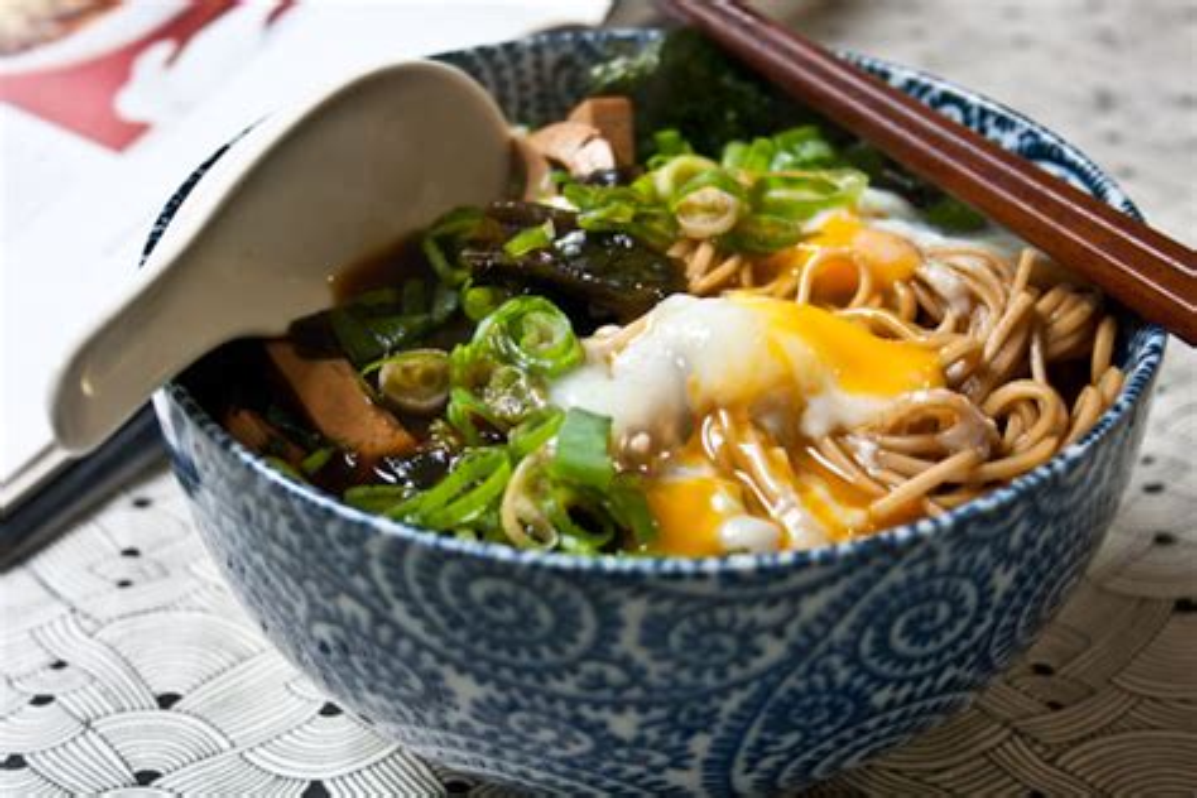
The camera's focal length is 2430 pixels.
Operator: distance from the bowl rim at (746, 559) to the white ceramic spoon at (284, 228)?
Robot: 0.117m
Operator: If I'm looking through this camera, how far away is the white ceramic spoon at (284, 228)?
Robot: 0.398m
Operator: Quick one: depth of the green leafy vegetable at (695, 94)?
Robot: 0.475m
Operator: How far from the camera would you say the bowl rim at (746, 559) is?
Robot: 0.319m
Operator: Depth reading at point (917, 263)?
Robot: 0.414m
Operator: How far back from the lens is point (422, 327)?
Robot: 0.403m
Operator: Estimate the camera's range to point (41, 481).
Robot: 0.454m
